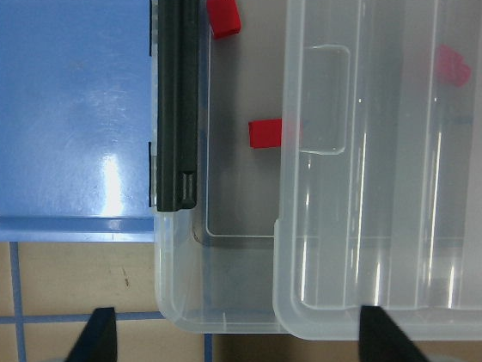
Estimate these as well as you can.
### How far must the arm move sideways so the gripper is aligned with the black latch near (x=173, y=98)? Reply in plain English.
The sideways correction needed to align the end effector with the black latch near (x=173, y=98) is 4.0cm left.

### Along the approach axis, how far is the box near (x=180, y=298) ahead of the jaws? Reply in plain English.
The forward offset of the box near (x=180, y=298) from the gripper's fingertips along the gripper's pointing direction is 17.0cm.

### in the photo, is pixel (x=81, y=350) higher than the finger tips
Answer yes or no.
No.

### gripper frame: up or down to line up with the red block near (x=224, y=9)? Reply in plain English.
To aim directly at the red block near (x=224, y=9), the end effector must shift, in its own frame, up.

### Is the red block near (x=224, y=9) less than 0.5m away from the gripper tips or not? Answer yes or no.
Yes

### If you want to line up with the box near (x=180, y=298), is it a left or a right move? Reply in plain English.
To bring the tool in line with the box near (x=180, y=298), nudge it left.

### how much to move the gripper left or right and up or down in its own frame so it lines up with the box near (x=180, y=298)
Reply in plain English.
The in-plane displacement from the gripper axis to the box near (x=180, y=298) amounts to 3.7cm left and 7.2cm down.

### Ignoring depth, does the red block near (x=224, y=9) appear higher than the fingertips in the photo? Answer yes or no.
Yes.

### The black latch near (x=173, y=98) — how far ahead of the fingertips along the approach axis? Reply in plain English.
To be level with the black latch near (x=173, y=98), the gripper must still advance 15.9cm.

